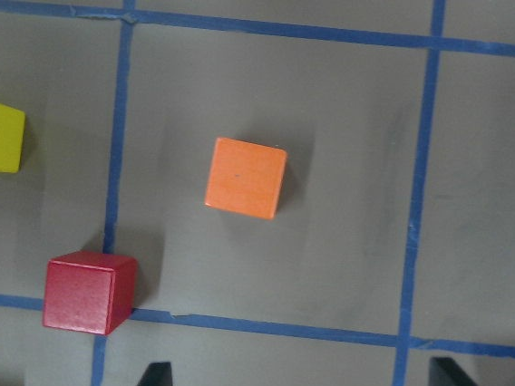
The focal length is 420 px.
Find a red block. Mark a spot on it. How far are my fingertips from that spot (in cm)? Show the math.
Where the fingertips would meet: at (297, 369), depth ≈ 16.0 cm
Red block: at (90, 285), depth ≈ 29.7 cm
Forward = object depth - fingertip depth = 29.7 - 16.0 = 13.7 cm
Right of the fingertips ≈ -13.6 cm
Down from the fingertips ≈ -0.9 cm
Straight-line distance = √(forward² + right² + down²) = √(13.7² + (-13.6)² + (-0.9)²) = 19.3 cm
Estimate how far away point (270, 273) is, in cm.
34.4
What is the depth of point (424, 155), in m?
0.336
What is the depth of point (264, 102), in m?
0.336
